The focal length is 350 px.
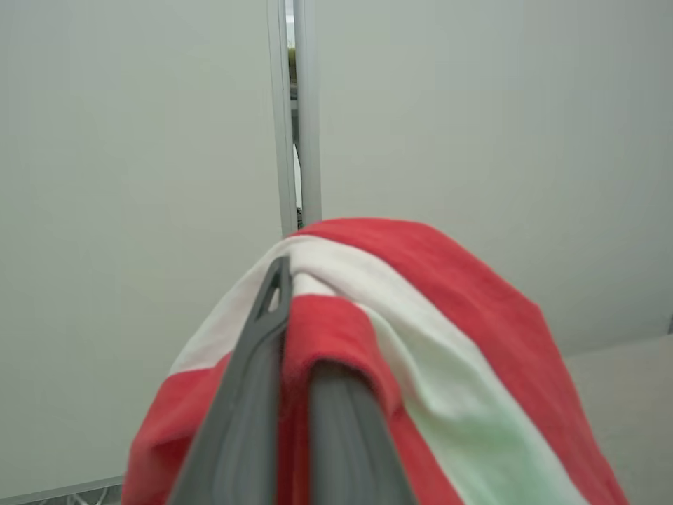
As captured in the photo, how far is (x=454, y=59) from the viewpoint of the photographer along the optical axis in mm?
648

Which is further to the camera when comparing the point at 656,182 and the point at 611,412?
the point at 656,182

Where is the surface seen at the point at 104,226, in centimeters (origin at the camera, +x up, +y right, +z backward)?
(4.1, -37.4, -51.0)

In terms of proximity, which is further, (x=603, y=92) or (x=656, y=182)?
(x=656, y=182)

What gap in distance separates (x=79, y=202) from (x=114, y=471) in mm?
513

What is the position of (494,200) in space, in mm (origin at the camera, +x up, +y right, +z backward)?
(108, 329, -756)

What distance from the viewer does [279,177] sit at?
59.4 cm

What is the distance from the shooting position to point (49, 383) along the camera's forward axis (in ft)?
1.730

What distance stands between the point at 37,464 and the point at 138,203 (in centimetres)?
52.2

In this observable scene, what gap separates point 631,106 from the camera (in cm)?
81.9

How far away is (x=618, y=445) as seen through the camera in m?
0.334

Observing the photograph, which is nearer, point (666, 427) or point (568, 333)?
point (666, 427)

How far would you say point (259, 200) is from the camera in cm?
59.0

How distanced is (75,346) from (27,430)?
0.185 metres

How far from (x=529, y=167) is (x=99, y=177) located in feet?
2.704

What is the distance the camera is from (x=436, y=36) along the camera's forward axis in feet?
2.049

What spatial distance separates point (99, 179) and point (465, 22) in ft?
2.274

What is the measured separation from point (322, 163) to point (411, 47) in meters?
0.258

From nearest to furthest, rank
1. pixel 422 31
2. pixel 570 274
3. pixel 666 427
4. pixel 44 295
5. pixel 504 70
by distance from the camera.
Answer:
pixel 666 427 → pixel 44 295 → pixel 422 31 → pixel 504 70 → pixel 570 274

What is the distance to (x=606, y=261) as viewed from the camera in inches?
36.16

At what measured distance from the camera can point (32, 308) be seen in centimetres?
49.5

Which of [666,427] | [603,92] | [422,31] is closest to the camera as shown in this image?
[666,427]

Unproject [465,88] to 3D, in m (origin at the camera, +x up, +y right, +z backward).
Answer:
(0.310, 0.243, -0.670)
